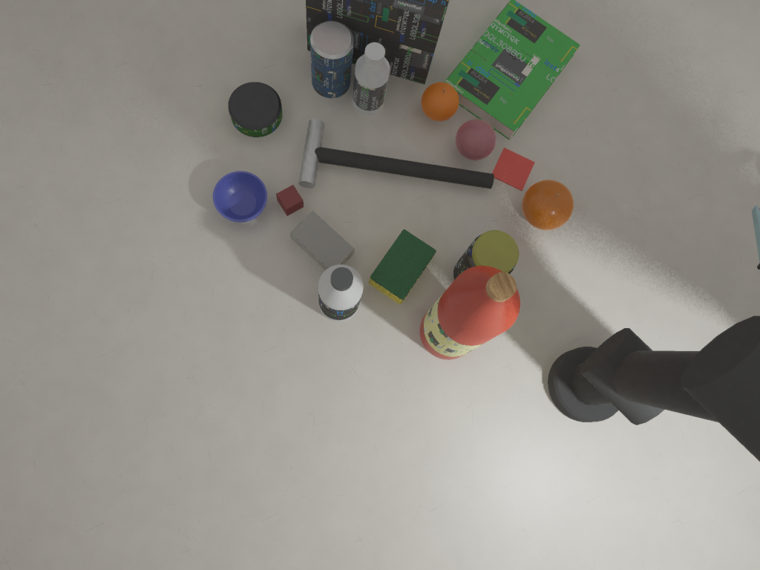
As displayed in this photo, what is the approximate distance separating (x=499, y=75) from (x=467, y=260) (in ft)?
1.205

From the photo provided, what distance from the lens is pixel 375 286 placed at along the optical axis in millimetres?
975

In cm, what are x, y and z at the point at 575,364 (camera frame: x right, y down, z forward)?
(29.8, 12.0, 95.2)

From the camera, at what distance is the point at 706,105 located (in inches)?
44.21

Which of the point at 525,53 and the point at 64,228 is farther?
the point at 525,53

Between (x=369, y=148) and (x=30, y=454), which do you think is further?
(x=369, y=148)

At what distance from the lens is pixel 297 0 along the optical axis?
43.18 inches

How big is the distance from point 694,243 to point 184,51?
0.920m

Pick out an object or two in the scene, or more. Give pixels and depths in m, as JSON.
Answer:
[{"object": "hammer", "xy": [378, 163], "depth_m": 1.011}, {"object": "bottle", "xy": [340, 292], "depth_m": 0.845}]

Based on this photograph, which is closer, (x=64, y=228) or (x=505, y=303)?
(x=505, y=303)

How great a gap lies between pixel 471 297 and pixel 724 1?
0.902 m

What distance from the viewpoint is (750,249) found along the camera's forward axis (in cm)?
106.3

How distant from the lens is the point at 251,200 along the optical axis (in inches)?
39.31

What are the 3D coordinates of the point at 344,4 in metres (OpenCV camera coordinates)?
(-0.053, -0.420, 0.937)

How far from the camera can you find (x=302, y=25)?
3.562 feet

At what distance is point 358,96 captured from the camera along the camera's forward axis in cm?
101.3

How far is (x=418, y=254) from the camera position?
96.4cm

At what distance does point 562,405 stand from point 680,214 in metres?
0.406
